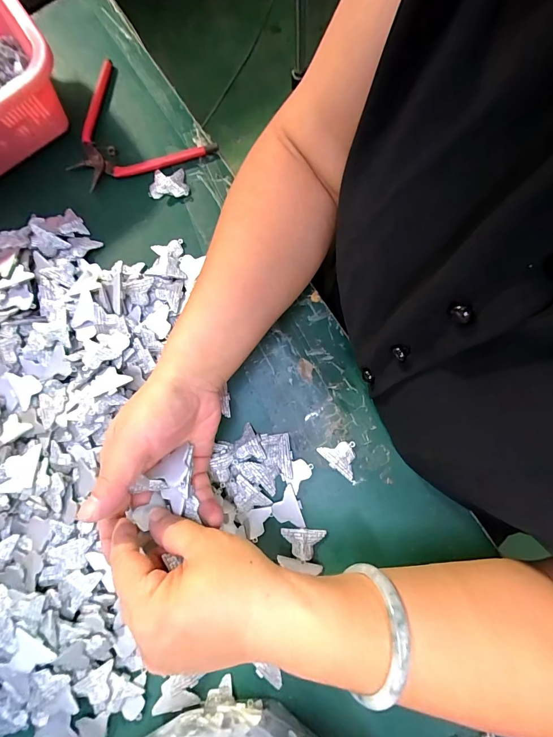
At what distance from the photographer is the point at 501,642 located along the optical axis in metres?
0.187

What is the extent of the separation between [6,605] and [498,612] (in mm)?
347

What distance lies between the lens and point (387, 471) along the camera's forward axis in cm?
28.4

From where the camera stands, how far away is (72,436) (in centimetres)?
29.9

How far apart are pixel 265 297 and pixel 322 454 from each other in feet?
0.454

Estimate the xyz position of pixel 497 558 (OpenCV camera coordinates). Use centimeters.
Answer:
(16.3, 14.0, 25.2)

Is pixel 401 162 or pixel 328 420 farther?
pixel 328 420

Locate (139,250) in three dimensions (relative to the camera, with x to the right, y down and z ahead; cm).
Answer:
(-13.2, -11.4, 33.1)

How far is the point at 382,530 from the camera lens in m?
0.280

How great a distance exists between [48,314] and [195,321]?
0.163 m

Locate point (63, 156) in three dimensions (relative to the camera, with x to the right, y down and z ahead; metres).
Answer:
(-0.216, -0.215, 0.346)

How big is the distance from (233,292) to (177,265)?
0.103m

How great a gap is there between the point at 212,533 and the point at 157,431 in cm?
7.2

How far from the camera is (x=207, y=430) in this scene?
0.832ft

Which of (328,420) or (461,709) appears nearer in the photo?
(461,709)

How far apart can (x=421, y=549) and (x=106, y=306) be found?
337 millimetres

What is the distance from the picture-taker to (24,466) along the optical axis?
0.942ft

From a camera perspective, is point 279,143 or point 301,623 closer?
point 301,623

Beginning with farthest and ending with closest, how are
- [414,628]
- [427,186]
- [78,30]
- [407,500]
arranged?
[78,30] > [407,500] > [414,628] > [427,186]

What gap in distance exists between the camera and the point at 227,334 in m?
0.253

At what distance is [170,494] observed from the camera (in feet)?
0.805

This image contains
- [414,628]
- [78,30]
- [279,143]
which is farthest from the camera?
[78,30]

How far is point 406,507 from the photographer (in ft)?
0.916
